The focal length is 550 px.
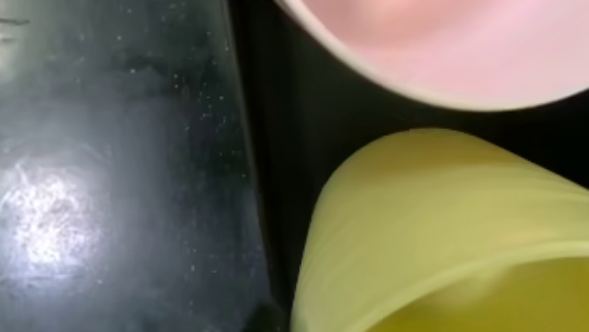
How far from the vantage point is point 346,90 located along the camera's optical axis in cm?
16.5

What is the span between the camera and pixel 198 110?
158 millimetres

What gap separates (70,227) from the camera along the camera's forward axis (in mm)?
156

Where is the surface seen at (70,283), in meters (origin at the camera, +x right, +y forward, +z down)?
(-0.067, 0.159, 0.035)

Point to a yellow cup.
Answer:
(495, 254)

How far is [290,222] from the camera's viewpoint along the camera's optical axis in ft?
0.558

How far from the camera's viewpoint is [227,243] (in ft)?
0.553

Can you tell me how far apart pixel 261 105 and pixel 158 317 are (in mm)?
73

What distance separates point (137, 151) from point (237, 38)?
0.142 feet

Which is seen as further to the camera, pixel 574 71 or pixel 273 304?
pixel 273 304

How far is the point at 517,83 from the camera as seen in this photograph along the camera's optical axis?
0.090 meters

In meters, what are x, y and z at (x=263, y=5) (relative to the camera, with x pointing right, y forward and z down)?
(-0.009, 0.156, -0.045)

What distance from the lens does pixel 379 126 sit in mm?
170

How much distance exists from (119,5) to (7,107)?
0.136 feet

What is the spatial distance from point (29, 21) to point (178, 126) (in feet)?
0.159

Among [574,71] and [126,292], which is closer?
[574,71]

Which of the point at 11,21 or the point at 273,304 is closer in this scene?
the point at 11,21

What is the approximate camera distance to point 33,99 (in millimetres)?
147
